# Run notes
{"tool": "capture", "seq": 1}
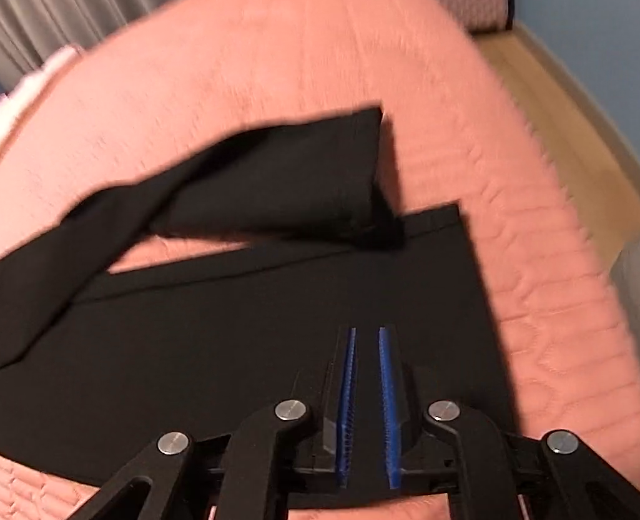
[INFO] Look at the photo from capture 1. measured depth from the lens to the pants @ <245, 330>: 219 mm
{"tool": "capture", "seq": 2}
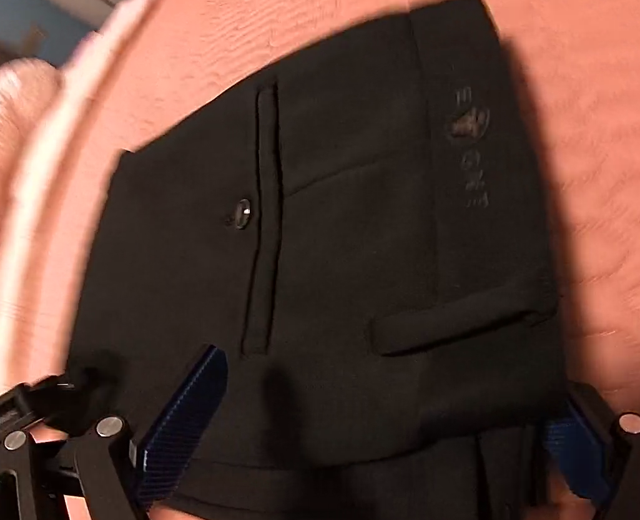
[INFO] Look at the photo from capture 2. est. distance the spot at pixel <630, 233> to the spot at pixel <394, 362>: 103 mm
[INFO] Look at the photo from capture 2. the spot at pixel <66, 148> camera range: 616 mm
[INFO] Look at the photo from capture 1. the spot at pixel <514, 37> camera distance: 1124 mm
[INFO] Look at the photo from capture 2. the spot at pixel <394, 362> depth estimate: 118 mm
